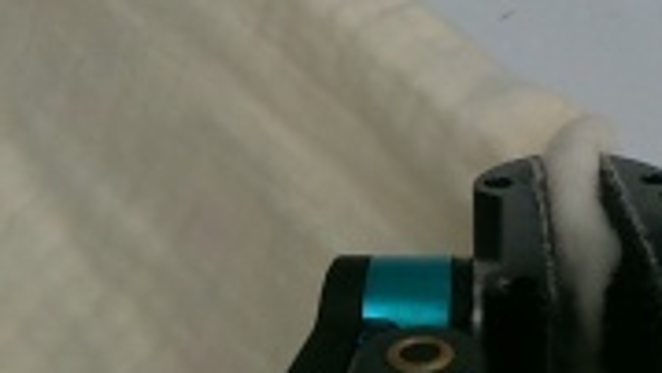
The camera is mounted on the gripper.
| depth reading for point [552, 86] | 0.178 m |
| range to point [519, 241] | 0.080 m |
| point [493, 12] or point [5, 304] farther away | point [493, 12] |
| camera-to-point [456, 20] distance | 0.192 m |
